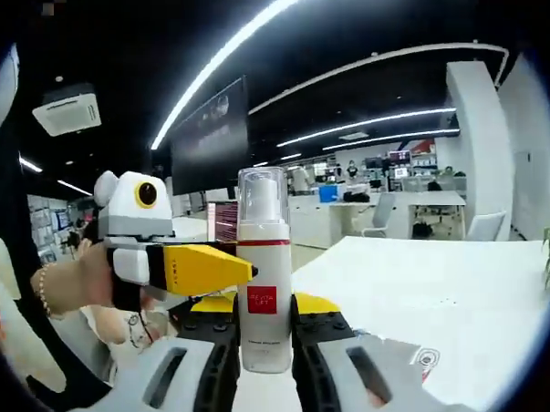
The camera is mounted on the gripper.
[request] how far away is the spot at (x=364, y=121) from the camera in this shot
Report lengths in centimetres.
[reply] Roughly 439 cm
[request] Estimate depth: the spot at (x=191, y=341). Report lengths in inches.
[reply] Roughly 2 in
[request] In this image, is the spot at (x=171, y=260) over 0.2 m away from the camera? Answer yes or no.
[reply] No
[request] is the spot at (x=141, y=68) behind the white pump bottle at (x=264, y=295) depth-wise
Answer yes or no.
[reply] Yes
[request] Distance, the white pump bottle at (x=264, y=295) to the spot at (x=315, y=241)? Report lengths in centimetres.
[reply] Roughly 308 cm
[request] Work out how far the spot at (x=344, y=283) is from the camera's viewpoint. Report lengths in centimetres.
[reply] Roughly 70 cm
